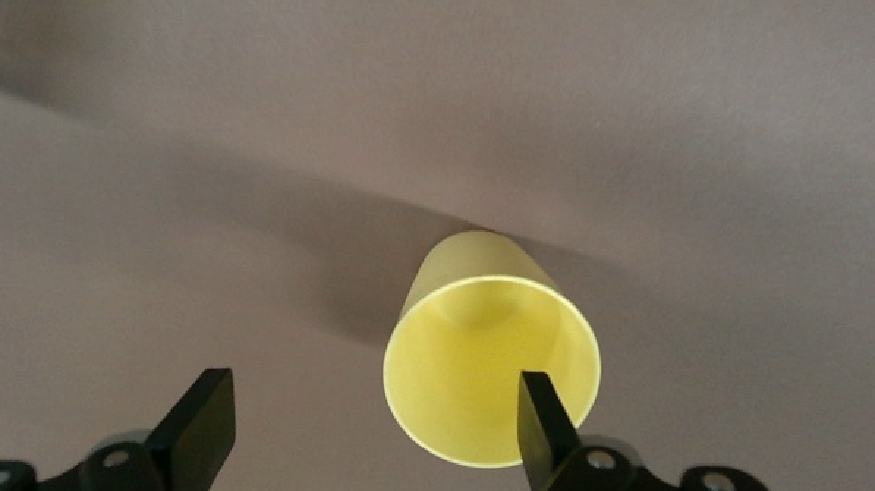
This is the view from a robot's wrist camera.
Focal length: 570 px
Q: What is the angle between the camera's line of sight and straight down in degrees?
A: Approximately 19 degrees.
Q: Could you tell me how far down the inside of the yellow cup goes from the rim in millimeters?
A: Approximately 84 millimeters.
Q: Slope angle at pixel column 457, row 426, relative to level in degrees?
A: Approximately 78 degrees.
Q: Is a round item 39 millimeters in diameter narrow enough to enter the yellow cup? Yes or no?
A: Yes.
